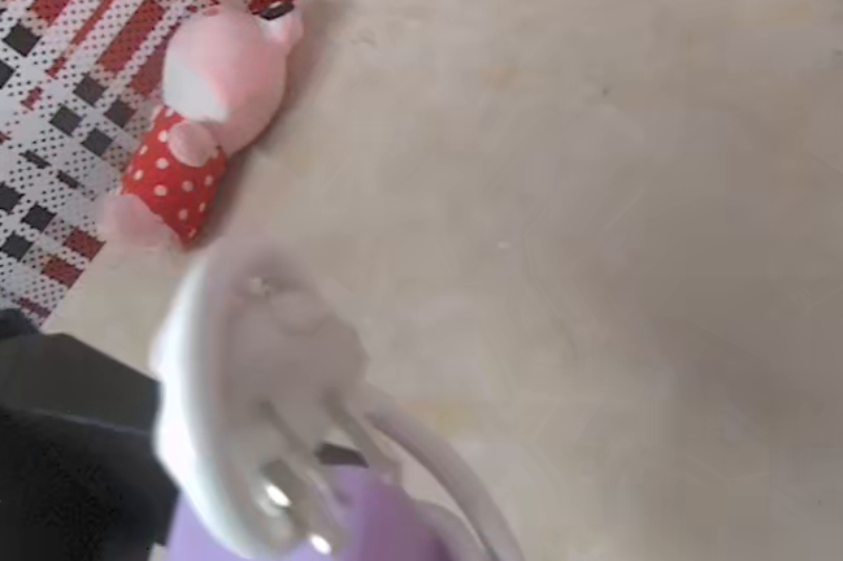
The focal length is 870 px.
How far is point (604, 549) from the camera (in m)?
0.395
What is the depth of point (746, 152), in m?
0.441
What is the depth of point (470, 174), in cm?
53.8
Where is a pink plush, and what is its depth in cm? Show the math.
Location: (227, 53)
Endpoints: (155, 246), (248, 13)
Apparent span = sqrt((248 - 155)^2 + (246 - 13)^2) = 251 px
Real span: about 17.1 cm
Depth = focal length * real span / apparent span = 870 * 17.1 / 251 = 59.3 cm
